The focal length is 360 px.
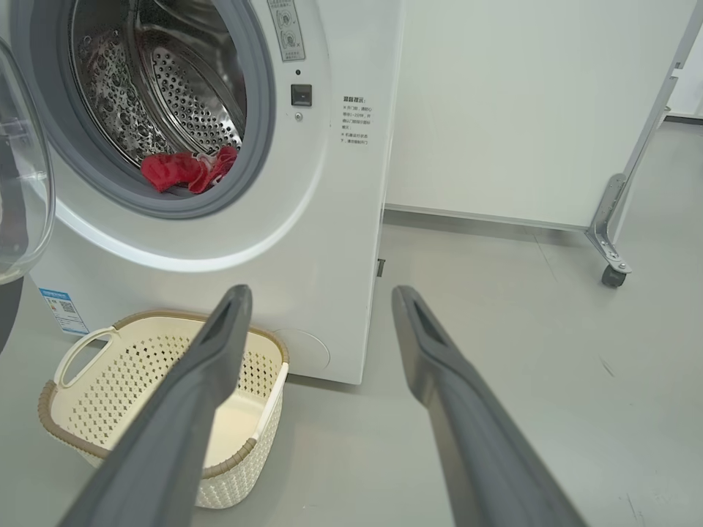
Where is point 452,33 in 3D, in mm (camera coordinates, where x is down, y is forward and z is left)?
(-536, 895, -232)

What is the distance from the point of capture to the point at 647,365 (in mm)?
753

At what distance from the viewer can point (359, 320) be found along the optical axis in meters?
0.536

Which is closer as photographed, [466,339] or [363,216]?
[363,216]

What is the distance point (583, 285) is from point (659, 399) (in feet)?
1.172

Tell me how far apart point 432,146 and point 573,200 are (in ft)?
1.364

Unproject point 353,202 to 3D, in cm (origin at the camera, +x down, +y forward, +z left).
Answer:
(-7.3, 43.5, -0.1)

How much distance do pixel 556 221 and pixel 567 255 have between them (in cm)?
11.2

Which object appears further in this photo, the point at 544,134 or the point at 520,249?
the point at 520,249

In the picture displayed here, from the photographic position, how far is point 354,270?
48.7 centimetres

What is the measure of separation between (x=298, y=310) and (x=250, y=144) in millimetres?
244

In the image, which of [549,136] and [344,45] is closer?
[344,45]

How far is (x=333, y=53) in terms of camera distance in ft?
1.189

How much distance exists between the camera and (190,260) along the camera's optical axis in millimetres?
521

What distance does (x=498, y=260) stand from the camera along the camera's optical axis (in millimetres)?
1071

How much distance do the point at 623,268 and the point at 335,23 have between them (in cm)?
96.1

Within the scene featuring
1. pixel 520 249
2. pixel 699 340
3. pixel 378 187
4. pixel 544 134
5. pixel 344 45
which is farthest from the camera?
pixel 520 249

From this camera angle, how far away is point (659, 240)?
1232mm

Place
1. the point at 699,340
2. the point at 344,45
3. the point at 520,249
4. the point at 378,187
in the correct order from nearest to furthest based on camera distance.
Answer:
the point at 344,45
the point at 378,187
the point at 699,340
the point at 520,249

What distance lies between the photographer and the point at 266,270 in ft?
1.634

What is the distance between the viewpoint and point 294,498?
0.473 m

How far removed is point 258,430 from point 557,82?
3.304 ft

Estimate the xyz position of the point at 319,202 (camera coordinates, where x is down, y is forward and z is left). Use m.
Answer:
(-0.074, 0.437, 0.040)
